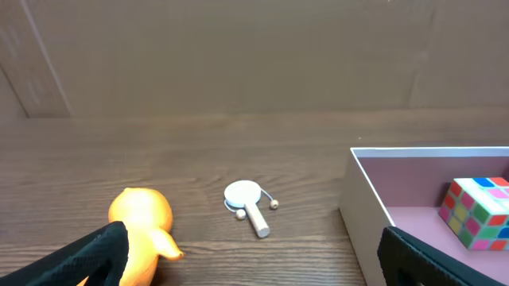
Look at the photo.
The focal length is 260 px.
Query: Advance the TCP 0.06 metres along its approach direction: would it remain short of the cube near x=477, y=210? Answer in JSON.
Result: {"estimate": true}
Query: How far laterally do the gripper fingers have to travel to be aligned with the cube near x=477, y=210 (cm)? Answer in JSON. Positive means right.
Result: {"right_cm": 23.0}
